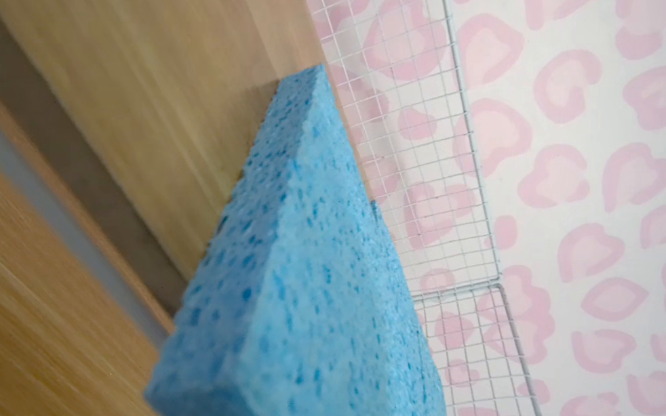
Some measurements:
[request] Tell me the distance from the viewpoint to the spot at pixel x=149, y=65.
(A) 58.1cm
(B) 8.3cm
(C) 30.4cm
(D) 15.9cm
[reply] (B)
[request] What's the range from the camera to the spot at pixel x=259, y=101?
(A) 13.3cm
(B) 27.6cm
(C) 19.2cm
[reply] (A)
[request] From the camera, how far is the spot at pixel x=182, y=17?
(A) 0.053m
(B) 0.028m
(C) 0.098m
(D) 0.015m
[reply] (C)
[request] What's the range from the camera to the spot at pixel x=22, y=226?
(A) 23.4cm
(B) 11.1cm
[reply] (A)
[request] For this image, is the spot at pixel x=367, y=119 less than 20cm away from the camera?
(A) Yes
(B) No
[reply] (B)
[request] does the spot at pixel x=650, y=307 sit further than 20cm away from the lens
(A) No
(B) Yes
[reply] (B)
